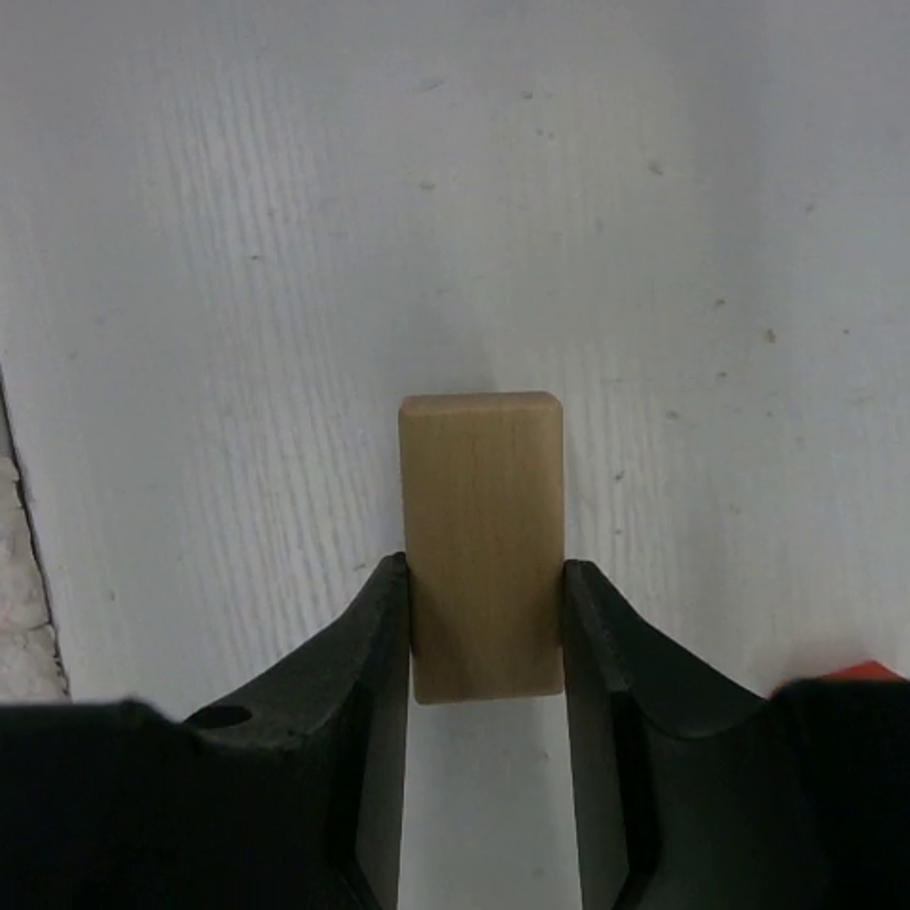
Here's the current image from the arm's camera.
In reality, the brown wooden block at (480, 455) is 2.9 cm wide.
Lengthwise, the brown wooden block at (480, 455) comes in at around 5.8 cm.
